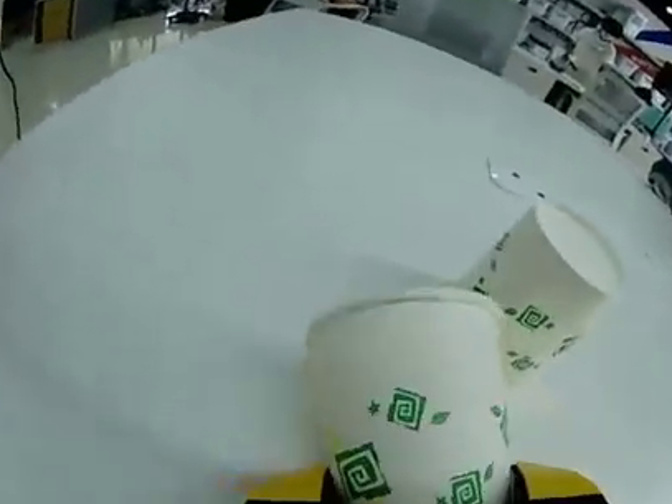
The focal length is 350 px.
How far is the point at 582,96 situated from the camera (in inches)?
76.70

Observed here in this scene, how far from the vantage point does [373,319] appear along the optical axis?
3.60 inches

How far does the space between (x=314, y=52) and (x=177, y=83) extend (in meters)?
0.232

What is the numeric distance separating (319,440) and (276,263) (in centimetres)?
9.4

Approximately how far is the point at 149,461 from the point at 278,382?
69mm

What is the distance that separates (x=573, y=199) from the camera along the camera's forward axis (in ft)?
1.152

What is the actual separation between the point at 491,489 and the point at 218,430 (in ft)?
0.343

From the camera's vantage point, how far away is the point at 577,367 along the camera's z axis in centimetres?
17.6

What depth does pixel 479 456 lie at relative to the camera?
0.240 feet

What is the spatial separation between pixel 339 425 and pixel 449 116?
0.407 meters

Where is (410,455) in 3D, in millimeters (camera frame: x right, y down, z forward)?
(16, 50, 74)

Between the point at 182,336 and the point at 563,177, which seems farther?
the point at 563,177

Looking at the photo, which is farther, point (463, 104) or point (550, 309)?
point (463, 104)

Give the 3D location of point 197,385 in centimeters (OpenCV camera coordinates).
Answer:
(-6.2, 5.3, 13.4)

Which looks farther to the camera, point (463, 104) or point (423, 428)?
point (463, 104)

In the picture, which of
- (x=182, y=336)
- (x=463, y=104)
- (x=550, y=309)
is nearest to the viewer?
(x=550, y=309)

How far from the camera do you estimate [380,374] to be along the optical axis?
0.277 feet

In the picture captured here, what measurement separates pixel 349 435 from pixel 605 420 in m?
0.184

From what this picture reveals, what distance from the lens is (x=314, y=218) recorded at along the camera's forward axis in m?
0.216

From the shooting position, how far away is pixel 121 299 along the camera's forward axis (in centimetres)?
15.3

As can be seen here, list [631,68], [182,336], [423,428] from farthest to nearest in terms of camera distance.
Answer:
[631,68] > [182,336] > [423,428]

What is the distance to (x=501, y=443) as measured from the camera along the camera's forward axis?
0.260ft

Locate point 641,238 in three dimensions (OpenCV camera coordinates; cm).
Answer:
(42.9, -3.8, 36.0)
